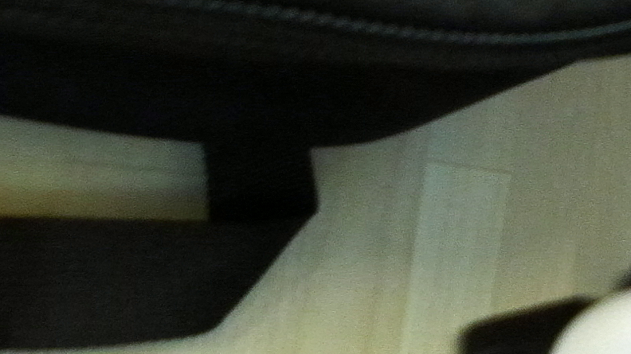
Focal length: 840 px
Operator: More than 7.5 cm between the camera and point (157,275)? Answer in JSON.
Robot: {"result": true}
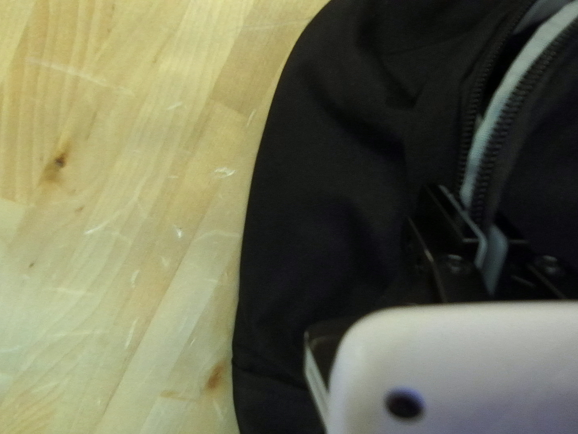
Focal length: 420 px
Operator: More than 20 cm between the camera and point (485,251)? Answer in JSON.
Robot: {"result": false}
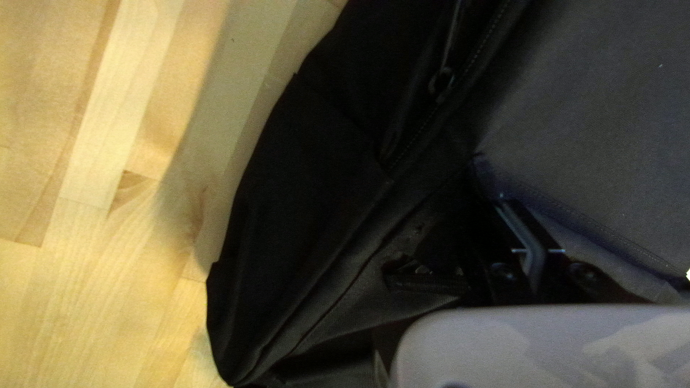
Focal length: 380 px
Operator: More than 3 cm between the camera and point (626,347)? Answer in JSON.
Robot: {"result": true}
